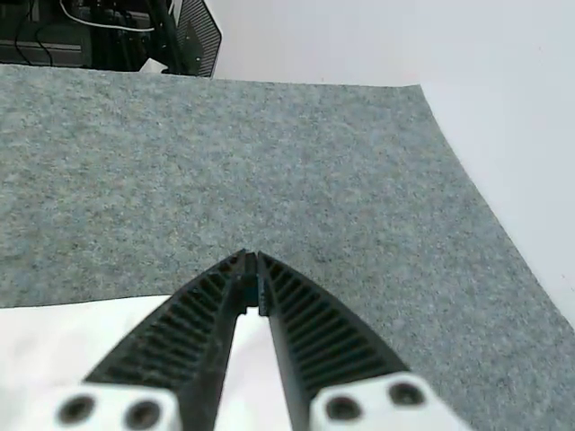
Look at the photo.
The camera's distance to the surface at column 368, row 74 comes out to 530 millimetres.
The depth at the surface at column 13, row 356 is 206 millimetres.
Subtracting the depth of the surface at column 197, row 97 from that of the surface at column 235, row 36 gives 494 millimetres.
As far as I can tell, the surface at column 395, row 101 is 440 millimetres from the camera.
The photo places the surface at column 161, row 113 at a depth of 331 millimetres.
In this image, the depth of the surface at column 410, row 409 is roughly 74 millimetres.
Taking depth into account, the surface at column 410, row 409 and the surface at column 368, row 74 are 510 millimetres apart.
